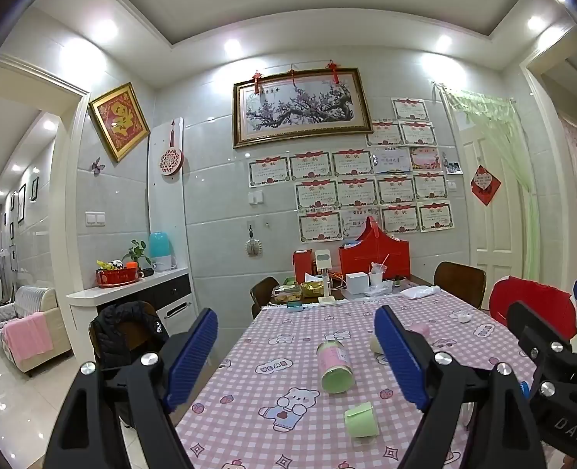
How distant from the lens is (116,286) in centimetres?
102.4

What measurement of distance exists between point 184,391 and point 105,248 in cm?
158.4

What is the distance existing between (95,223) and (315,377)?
1.473m

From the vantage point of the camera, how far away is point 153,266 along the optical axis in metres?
1.489

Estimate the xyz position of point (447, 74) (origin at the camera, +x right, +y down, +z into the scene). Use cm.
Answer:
(135.8, -142.4, 137.9)

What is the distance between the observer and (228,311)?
1.646 meters

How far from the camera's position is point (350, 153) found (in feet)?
4.971

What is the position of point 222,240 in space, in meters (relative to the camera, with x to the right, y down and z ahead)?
(-0.464, 0.039, 1.640)

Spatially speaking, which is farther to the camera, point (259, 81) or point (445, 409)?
point (259, 81)

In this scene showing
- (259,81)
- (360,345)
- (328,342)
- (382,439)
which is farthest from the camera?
(259,81)

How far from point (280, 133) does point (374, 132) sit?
65.4 cm

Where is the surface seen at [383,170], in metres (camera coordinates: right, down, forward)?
(0.637, -0.439, 1.487)

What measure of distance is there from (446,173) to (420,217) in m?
0.413

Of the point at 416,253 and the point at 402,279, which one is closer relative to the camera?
the point at 402,279

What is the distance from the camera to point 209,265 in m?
1.657

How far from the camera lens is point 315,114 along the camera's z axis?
1532mm

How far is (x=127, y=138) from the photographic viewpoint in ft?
4.700

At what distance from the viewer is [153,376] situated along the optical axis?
6.6cm

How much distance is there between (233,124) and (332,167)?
80.0cm

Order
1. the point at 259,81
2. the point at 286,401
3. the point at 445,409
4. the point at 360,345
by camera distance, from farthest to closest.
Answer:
1. the point at 259,81
2. the point at 360,345
3. the point at 286,401
4. the point at 445,409

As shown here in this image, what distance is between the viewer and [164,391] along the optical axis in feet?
0.204

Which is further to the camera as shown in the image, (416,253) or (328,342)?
(416,253)

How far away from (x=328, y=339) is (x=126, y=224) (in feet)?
5.068
